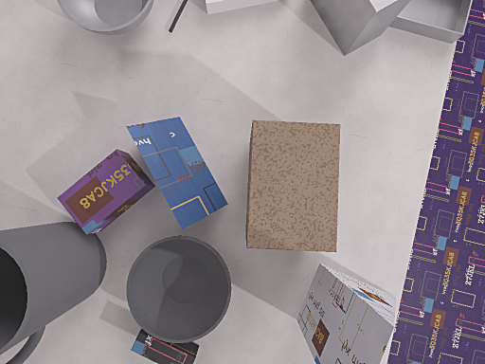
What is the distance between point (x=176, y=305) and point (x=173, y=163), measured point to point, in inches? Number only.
6
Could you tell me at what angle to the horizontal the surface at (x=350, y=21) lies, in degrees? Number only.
90
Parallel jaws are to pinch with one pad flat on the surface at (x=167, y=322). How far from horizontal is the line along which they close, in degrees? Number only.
36
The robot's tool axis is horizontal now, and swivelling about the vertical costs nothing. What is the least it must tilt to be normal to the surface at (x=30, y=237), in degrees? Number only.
0
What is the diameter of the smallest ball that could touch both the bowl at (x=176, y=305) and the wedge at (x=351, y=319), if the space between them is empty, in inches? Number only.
3
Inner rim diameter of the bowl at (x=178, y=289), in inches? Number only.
4
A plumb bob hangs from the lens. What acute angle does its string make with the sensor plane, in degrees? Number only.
87
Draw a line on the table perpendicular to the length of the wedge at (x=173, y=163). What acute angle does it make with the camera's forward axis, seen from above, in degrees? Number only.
61
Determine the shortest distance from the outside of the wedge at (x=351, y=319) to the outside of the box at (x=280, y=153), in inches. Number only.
1
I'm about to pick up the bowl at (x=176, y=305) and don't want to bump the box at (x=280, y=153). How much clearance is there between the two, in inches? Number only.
1
